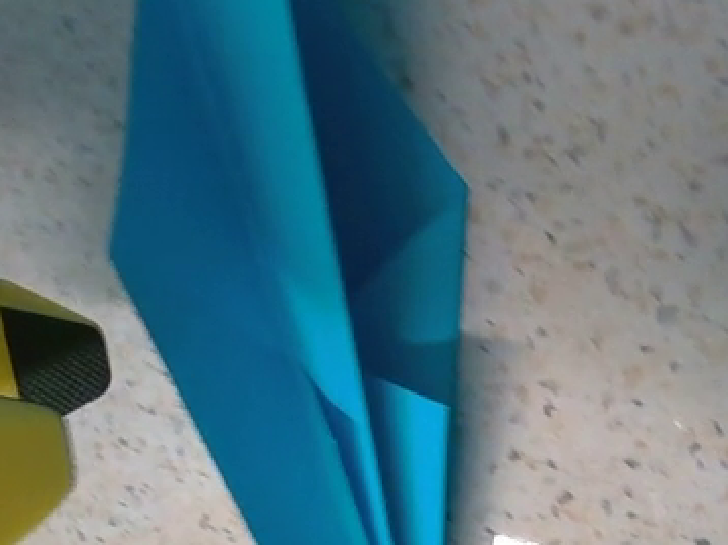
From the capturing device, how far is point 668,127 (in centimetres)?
13.2

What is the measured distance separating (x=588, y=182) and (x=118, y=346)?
15.7cm

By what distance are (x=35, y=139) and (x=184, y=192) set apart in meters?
0.119

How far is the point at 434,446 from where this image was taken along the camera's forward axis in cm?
16.0

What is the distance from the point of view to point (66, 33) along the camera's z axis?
0.810 feet

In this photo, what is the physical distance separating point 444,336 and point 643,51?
0.065 metres

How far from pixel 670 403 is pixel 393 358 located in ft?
0.182

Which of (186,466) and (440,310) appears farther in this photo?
(186,466)

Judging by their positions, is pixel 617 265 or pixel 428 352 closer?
pixel 617 265

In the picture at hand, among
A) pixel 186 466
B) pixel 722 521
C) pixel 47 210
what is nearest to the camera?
pixel 722 521

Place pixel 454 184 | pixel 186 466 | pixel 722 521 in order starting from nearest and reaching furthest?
pixel 722 521
pixel 454 184
pixel 186 466

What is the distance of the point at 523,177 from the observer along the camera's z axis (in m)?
0.150

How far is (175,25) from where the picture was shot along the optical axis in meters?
0.181

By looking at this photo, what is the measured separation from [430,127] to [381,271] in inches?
1.22

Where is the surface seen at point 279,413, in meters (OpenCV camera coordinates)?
(-0.018, 0.030, 0.167)

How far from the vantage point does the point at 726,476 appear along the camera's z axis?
12.9cm

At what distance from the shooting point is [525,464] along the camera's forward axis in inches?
6.06

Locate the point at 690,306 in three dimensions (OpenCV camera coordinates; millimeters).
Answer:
(55, 6, 132)

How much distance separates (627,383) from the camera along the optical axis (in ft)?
0.458

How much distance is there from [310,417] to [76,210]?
12.6cm

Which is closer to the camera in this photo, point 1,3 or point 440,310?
point 440,310

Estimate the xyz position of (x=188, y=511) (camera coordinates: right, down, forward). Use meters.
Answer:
(-0.051, 0.069, 0.226)

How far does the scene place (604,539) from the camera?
144 mm
